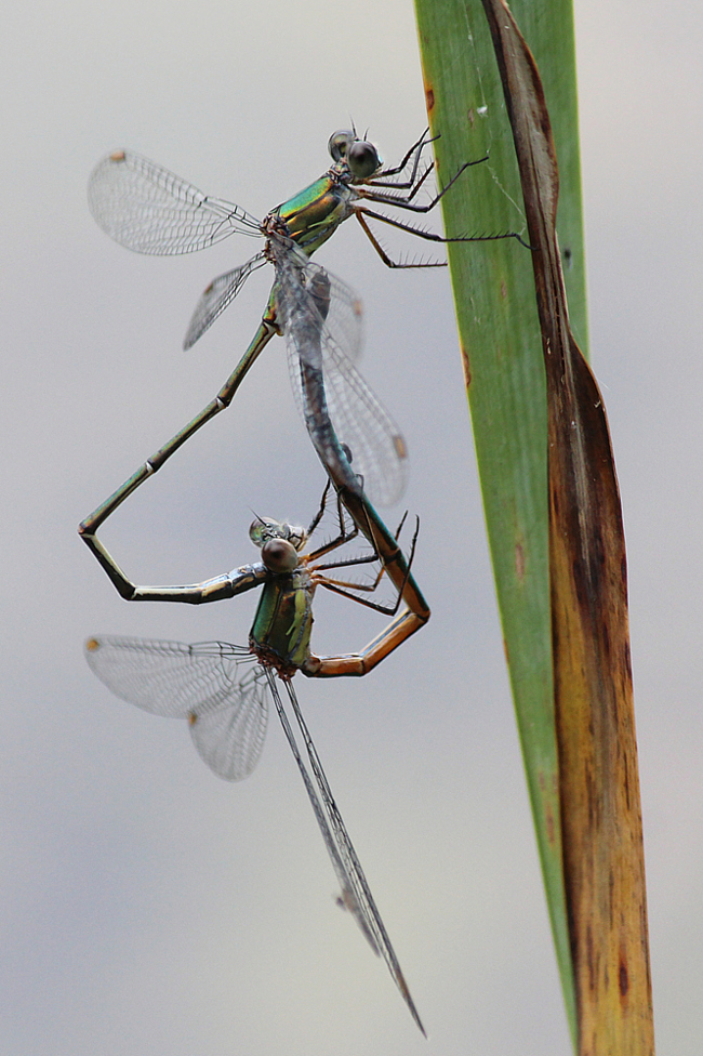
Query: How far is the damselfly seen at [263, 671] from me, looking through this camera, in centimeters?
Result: Approx. 7.7 cm
